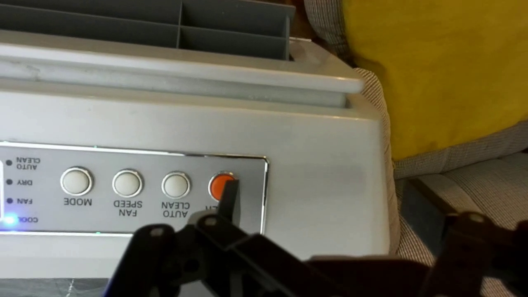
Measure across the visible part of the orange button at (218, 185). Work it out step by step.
Physical size ~ 1.6 cm
Opposite edges: (211, 195), (227, 173)
Apparent size = sqrt((227 - 211)**2 + (195 - 173)**2) = 27 px
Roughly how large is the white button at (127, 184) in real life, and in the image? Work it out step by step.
Physical size ~ 1.5 cm
Opposite edges: (127, 170), (127, 197)
Apparent size = 197 - 170 = 27 px
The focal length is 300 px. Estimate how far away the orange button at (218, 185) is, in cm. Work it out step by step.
Distance = focal length * physical size / apparent size = 300 * 1.6 / 27 = 17.8 cm
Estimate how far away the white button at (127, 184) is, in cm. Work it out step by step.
Distance = focal length * physical size / apparent size = 300 * 1.5 / 27 = 16.7 cm
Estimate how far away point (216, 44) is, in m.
0.226
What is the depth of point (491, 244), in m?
0.098
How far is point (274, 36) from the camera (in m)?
0.244
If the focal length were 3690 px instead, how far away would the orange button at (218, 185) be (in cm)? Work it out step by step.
Distance = focal length * physical size / apparent size = 3690 * 1.6 / 27 = 218.7 cm
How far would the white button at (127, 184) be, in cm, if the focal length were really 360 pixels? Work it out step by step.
Distance = focal length * physical size / apparent size = 360 * 1.5 / 27 = 20.0 cm
